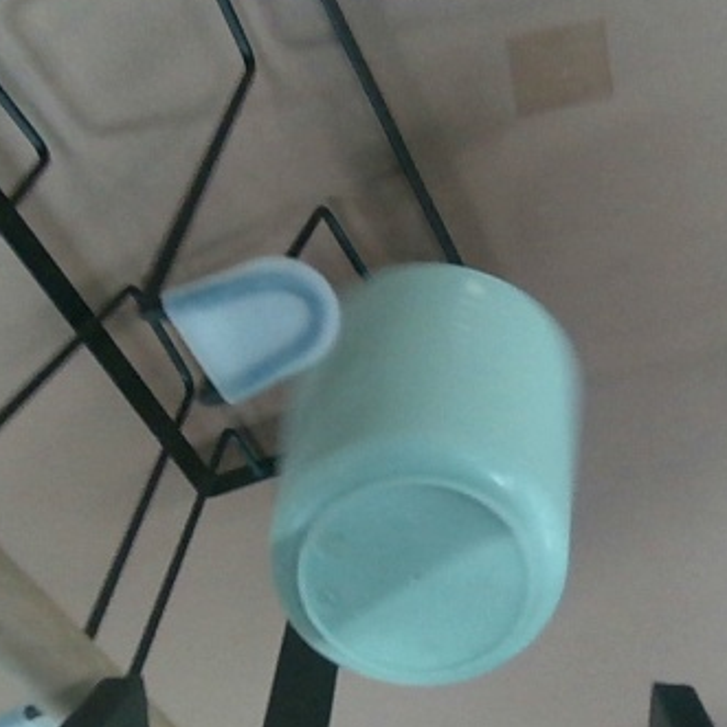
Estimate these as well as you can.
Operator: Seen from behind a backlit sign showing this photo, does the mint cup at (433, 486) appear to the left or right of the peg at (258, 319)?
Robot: left
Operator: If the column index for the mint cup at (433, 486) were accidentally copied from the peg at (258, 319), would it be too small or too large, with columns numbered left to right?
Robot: too small
